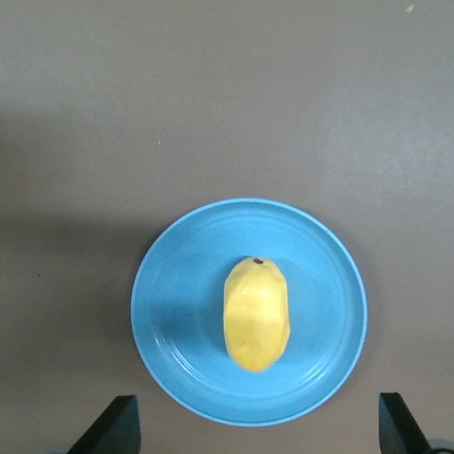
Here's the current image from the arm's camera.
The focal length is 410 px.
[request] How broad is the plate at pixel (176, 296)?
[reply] 7.7in
